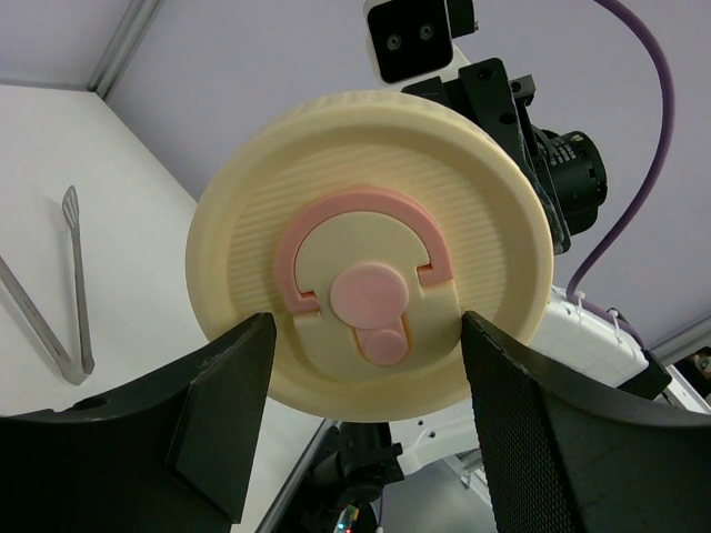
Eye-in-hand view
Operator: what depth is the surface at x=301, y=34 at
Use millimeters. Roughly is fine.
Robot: 705 millimetres
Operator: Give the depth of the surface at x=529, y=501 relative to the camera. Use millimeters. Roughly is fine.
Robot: 84 millimetres
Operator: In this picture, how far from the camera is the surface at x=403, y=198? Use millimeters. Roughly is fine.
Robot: 126 millimetres
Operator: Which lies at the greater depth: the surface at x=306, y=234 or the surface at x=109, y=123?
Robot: the surface at x=109, y=123
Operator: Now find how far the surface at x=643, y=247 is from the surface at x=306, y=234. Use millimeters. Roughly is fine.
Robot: 721 millimetres
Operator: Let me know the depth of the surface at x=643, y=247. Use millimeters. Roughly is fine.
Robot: 681 millimetres
